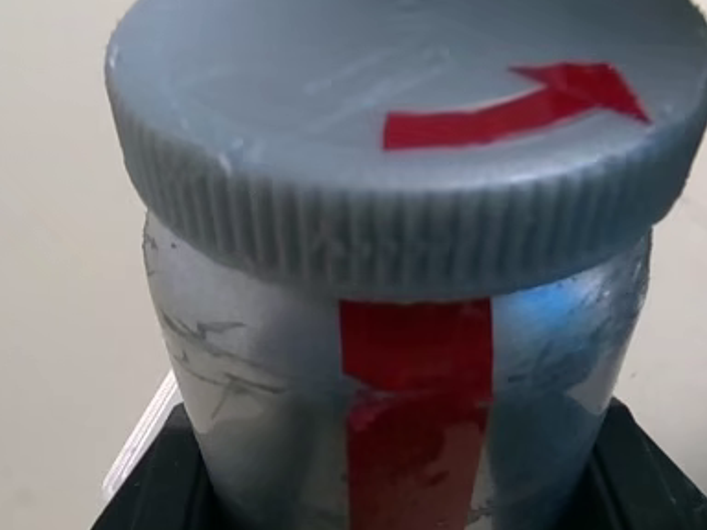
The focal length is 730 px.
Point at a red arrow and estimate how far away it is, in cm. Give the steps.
Location: (575, 91)
Opposite edges: (385, 120), (628, 88)
Span in pixels = √((628 - 385)² + (120 - 88)²) = 245 px
Physical span ≈ 1.9 cm
Distance from the camera = focal length · physical span / span in pixels = 730 · 1.9 / 245 = 5.7 cm
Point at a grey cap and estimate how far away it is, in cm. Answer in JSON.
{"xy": [365, 111], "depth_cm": 5.6}
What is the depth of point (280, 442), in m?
0.073
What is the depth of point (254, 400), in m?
0.070
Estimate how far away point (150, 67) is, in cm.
6.0
